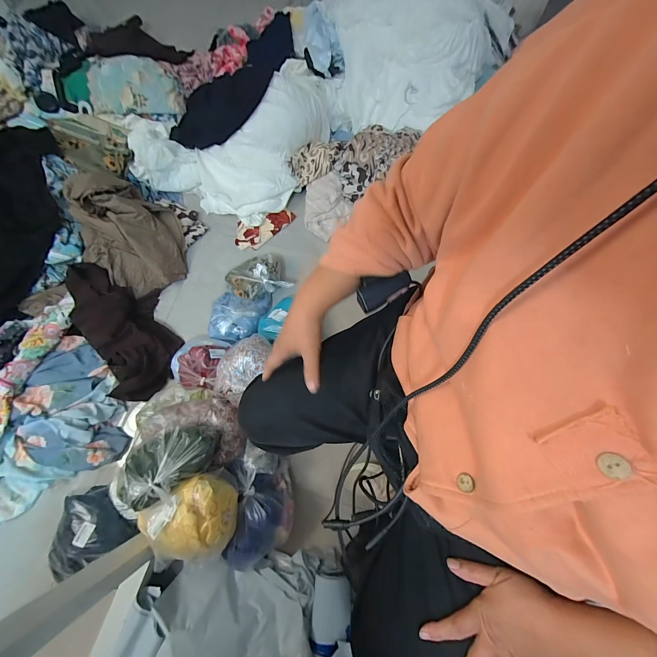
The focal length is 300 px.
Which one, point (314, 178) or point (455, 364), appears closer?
point (455, 364)

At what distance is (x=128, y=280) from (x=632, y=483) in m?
1.181

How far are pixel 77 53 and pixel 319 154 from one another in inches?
40.41

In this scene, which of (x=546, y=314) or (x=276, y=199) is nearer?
(x=546, y=314)

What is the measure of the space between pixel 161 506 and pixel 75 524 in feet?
0.867

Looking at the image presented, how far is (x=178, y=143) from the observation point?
1.089m

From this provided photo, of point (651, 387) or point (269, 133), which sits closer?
point (651, 387)

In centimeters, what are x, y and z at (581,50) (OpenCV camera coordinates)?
(13.7, -15.0, 16.1)

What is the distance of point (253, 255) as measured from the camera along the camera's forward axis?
109.2 centimetres

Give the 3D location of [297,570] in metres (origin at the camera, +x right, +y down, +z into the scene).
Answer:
(-0.082, 0.635, 0.777)

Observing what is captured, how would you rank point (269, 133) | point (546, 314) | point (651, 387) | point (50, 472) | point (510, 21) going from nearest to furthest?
point (651, 387), point (546, 314), point (50, 472), point (269, 133), point (510, 21)

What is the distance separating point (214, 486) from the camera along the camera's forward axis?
0.687 metres

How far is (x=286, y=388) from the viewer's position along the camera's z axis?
46.2cm

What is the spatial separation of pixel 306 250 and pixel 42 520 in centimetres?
117.3

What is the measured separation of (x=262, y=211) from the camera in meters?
1.090

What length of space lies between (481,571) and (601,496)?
27.3cm

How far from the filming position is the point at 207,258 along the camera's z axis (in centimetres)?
108.7

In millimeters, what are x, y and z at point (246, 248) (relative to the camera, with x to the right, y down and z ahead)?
(-302, -295, 1087)

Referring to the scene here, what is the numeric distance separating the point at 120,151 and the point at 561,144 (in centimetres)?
139.5

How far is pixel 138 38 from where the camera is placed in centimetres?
125.7

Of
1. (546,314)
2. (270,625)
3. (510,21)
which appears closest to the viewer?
(546,314)

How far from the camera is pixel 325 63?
111.2cm

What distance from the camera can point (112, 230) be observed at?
3.090 ft
